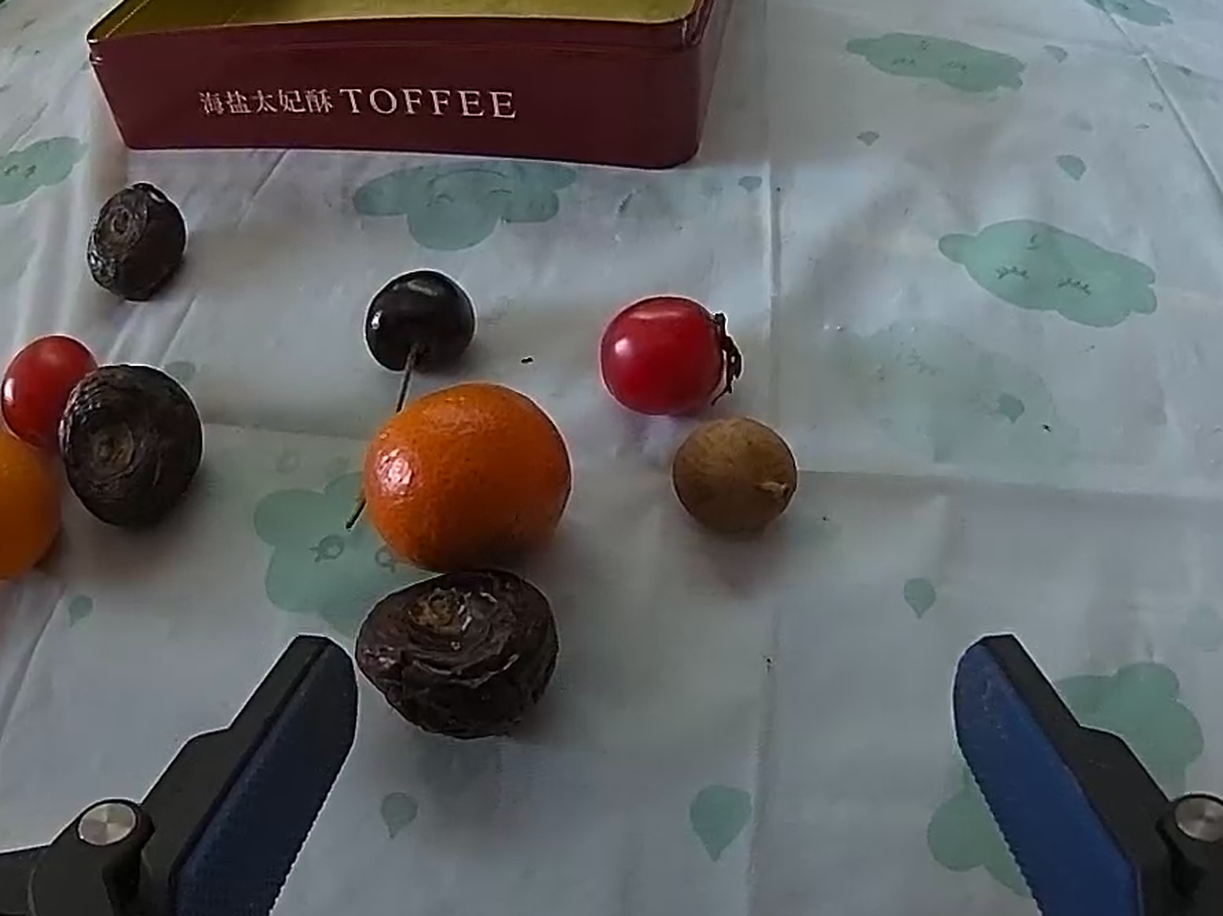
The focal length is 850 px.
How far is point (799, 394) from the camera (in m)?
0.208
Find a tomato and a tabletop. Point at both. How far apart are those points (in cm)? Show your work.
Tomato: pixel (663, 356), depth: about 19.0 cm
Tabletop: pixel (1145, 446), depth: about 19.9 cm
Offset in the image plane: about 13.0 cm
Depth offset = 19.9 - 19.0 = 0.9 cm
Distance = sqrt(offset in the image plane^2 + depth offset^2) = sqrt(13.0^2 + 0.9^2) = 13.0 cm
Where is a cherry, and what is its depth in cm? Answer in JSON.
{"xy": [418, 322], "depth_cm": 20.0}
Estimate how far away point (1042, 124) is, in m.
0.286
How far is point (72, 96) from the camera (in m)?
0.313
